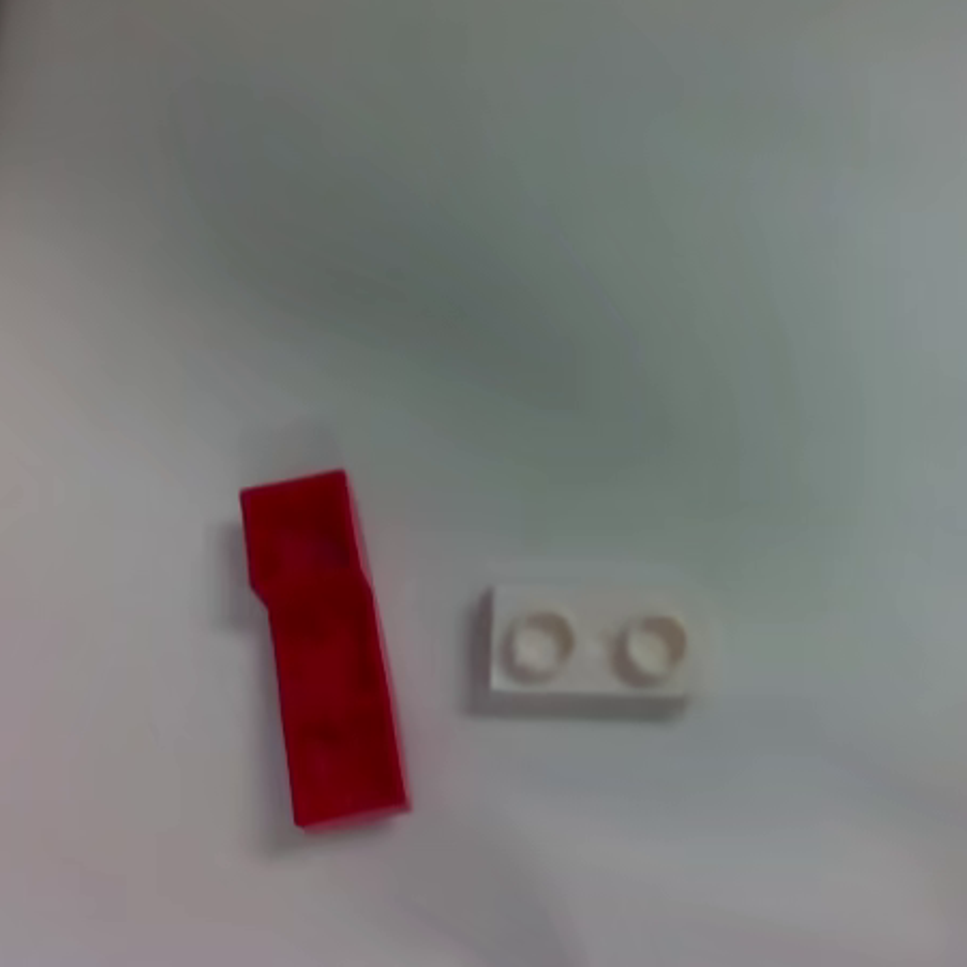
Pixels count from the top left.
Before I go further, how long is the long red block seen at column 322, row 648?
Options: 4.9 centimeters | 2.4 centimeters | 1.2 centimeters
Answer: 4.9 centimeters
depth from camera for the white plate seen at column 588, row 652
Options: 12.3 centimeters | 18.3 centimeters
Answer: 18.3 centimeters
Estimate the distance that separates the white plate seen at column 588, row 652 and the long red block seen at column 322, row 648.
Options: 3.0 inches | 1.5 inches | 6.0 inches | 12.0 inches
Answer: 1.5 inches
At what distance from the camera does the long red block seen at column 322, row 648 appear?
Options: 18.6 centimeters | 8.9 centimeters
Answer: 18.6 centimeters
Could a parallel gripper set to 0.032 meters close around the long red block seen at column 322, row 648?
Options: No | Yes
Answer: Yes
